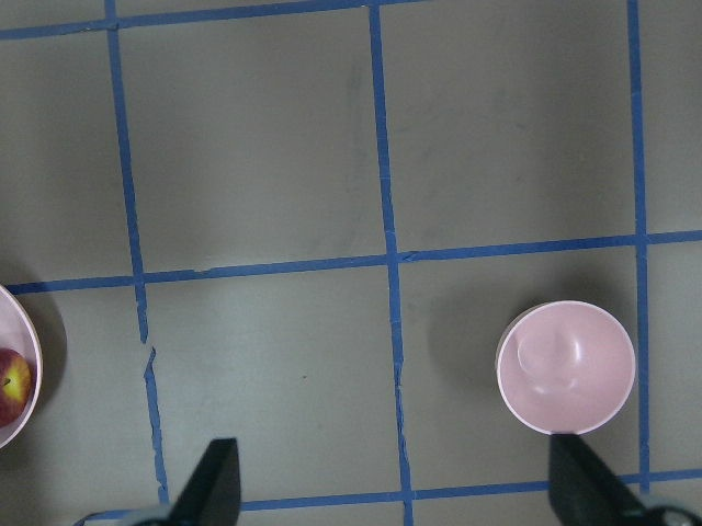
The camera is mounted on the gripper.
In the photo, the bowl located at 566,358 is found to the right of the gripper.
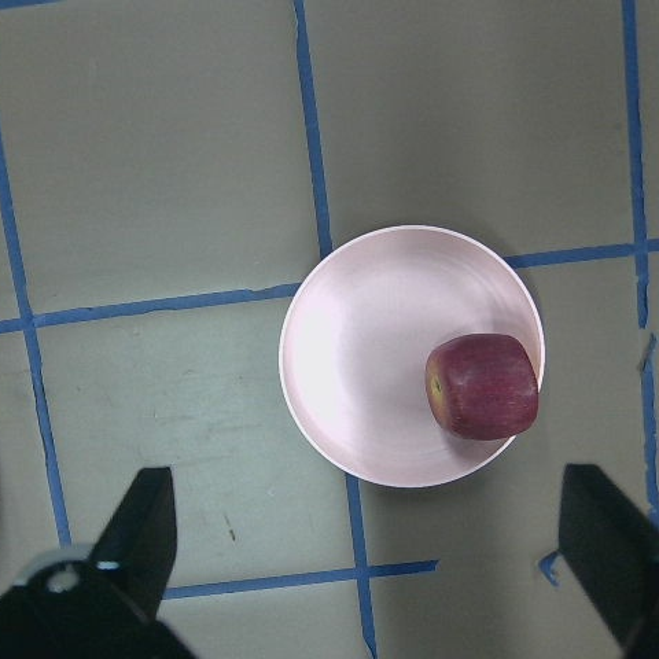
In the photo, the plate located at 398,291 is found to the right of the gripper.
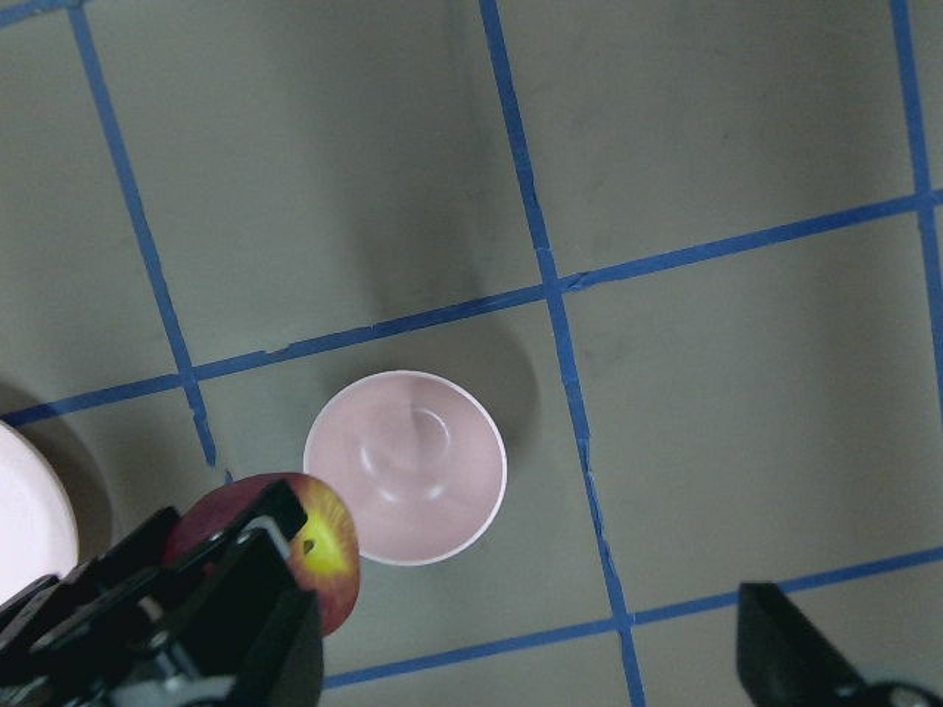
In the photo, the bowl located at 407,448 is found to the left of the gripper.
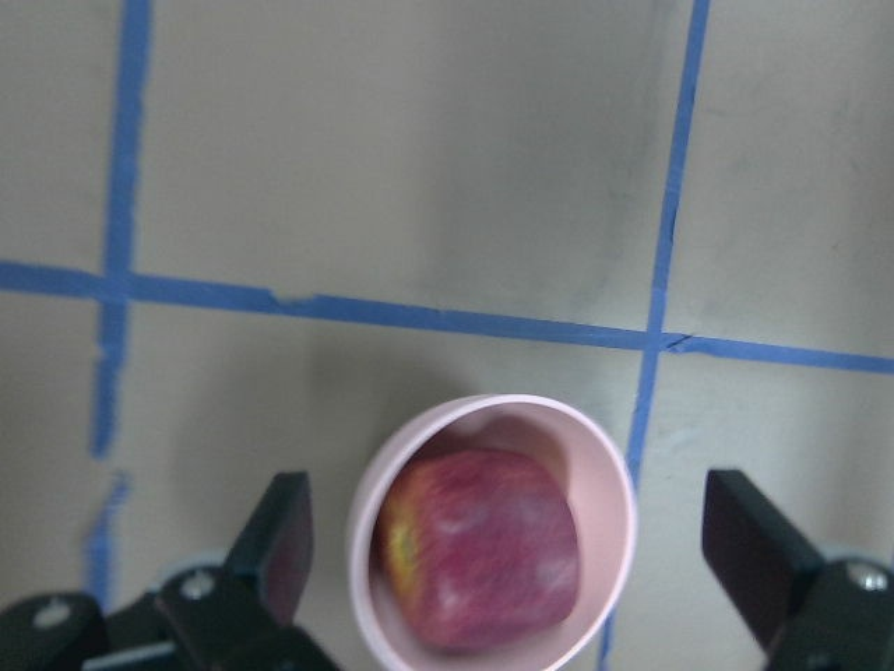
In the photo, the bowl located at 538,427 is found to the right of the gripper.
